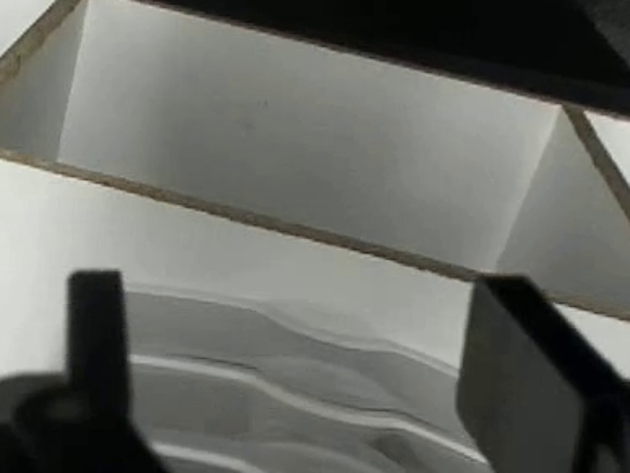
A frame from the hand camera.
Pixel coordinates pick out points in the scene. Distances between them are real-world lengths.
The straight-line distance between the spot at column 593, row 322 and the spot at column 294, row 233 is 12 centimetres.
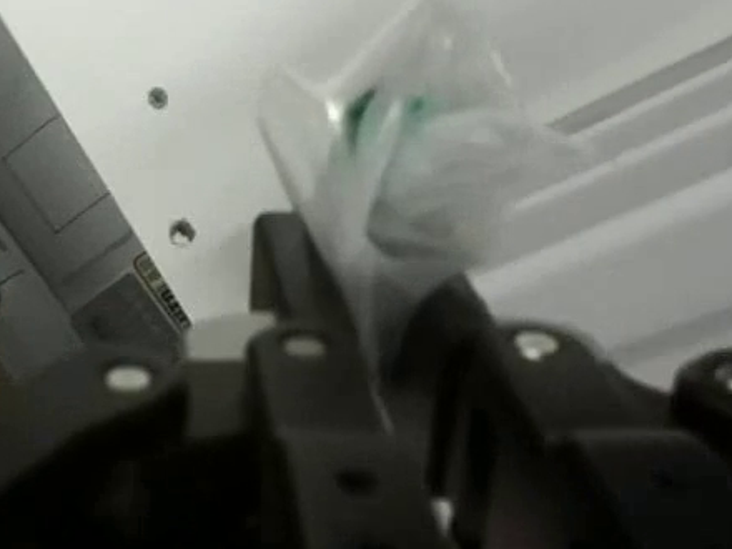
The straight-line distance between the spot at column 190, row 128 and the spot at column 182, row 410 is 33 centimetres.
